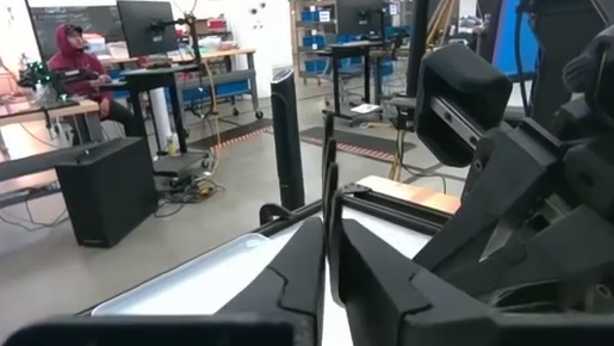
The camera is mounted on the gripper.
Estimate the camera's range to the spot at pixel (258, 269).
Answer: ~0.61 metres
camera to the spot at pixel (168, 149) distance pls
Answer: ~3.67 metres
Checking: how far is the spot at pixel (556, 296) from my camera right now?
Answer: ~0.14 metres
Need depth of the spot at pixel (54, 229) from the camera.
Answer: ~2.72 metres
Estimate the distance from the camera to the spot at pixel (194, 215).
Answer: ~2.82 metres
